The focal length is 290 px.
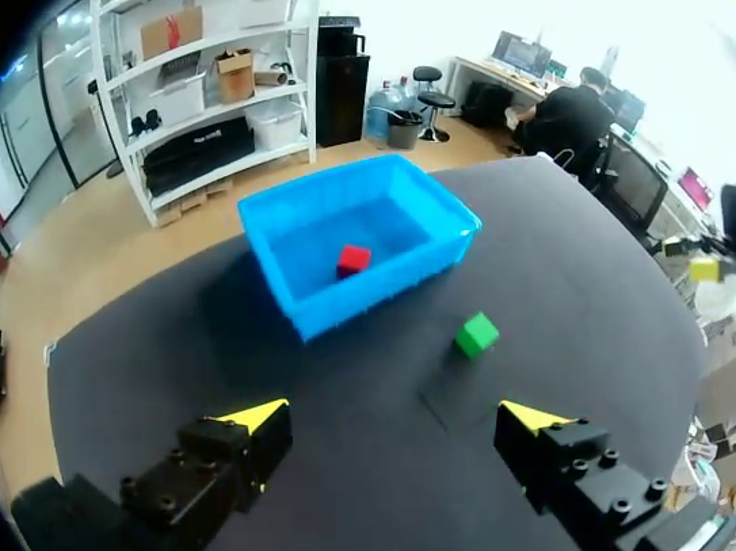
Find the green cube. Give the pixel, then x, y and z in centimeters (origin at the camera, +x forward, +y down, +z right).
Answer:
[477,333], at (25.9, 5.6, 10.7)

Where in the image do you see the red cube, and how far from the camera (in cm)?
(353, 259), 30.0 cm

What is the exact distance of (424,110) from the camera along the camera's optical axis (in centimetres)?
197.9

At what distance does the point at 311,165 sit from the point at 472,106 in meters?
1.729

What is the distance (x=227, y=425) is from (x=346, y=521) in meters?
0.188

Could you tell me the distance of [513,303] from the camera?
319mm

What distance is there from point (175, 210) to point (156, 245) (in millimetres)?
240

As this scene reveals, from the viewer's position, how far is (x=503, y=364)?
0.882 ft

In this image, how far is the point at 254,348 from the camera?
0.880 feet

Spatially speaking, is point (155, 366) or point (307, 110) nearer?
point (155, 366)

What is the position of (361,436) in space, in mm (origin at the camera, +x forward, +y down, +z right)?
(222, 141, -8)

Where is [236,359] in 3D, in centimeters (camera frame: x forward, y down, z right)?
(25.9, 8.2, -13.5)

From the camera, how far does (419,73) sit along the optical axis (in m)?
1.803

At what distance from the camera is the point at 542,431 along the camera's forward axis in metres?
0.054

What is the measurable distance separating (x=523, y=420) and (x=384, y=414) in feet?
0.633

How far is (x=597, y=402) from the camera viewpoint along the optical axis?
0.776ft

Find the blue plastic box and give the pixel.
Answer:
[301, 299]

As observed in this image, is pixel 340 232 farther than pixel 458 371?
Yes

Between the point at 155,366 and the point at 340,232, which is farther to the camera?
the point at 340,232

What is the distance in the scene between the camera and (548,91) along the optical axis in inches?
64.45
